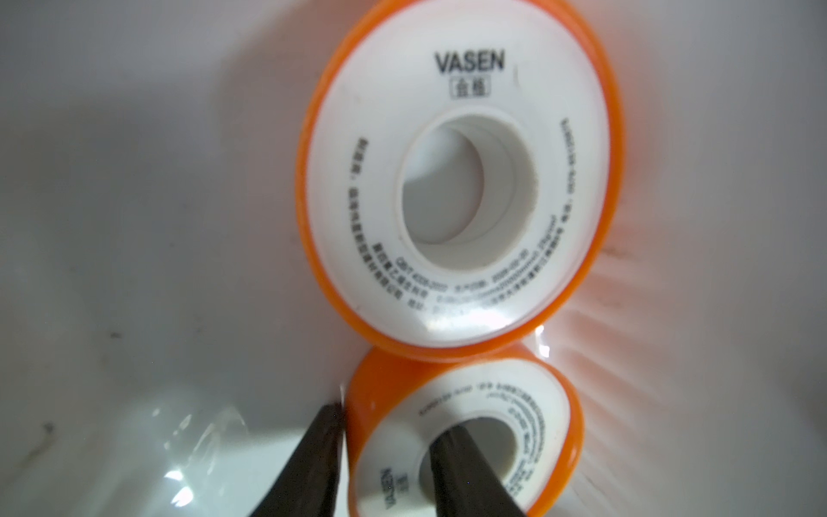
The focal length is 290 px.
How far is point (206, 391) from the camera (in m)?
0.076
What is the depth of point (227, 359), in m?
0.075
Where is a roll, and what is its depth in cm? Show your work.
Pixel: (530, 446)
Edges: (346, 430), (583, 430)
Size in the image = 583 − 346 = 237 px
Real size ≈ 7.1 cm
Depth = focal length × real size ÷ size in the image = 290 × 7.1 ÷ 237 = 8.7 cm
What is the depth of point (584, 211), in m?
0.068
